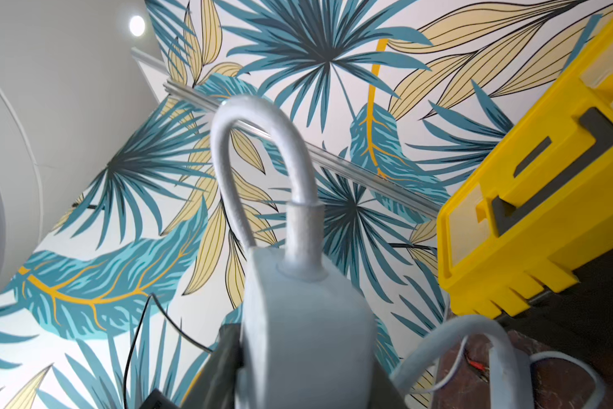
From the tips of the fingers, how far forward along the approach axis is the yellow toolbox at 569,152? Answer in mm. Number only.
188
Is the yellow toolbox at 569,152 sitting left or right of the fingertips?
right
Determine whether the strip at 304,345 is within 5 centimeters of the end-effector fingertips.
Yes
